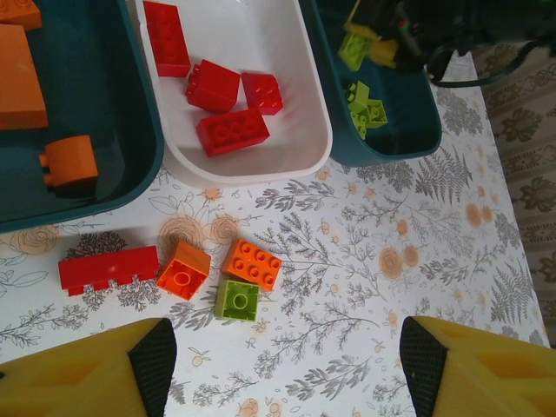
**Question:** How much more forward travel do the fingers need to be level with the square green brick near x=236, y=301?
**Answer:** 16.4cm.

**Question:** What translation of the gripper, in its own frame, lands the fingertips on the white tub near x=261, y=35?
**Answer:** 2.6cm to the left, 8.3cm up, 36.1cm forward.

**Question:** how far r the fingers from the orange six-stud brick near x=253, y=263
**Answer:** 21.6cm.

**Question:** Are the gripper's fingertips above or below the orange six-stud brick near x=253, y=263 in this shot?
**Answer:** Below.

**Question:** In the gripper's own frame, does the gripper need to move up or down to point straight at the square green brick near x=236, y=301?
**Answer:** Down.

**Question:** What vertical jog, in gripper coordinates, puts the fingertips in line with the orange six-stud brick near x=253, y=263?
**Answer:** 10.7cm down.

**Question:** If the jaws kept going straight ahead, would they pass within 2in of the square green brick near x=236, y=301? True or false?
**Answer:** False.

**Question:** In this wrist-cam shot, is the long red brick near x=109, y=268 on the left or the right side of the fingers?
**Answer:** Left.

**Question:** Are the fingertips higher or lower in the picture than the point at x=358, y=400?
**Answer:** Higher.

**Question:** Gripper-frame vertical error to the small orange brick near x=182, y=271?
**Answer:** 9.1cm down.

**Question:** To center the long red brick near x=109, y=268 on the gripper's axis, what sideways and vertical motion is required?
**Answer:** 12.4cm to the left, 6.9cm down.

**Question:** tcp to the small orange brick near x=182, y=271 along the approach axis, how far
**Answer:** 15.2cm.

